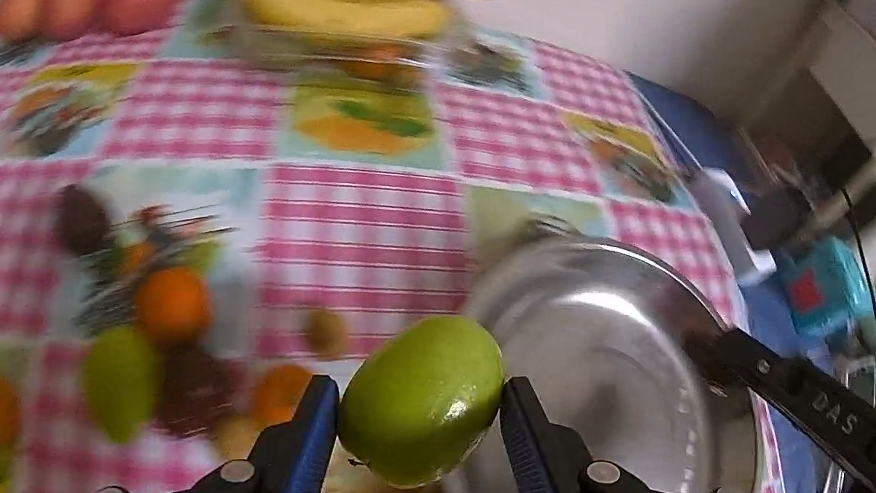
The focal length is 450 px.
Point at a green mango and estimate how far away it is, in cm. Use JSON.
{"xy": [421, 401], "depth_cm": 10.1}
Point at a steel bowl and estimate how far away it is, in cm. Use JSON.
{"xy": [596, 332], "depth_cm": 26.6}
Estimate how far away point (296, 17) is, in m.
0.264
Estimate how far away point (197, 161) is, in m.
0.252
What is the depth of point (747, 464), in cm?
21.2
